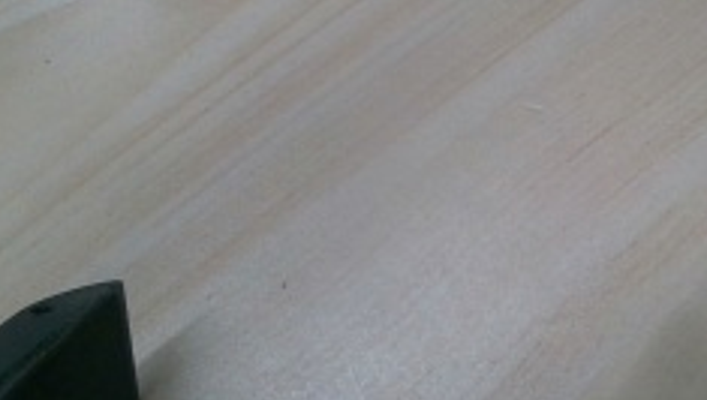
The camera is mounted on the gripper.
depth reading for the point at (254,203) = 118 millimeters
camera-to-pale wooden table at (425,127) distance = 125 millimeters
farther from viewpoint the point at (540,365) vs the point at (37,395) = the point at (540,365)
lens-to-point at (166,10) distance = 143 millimeters
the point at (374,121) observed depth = 126 millimeters
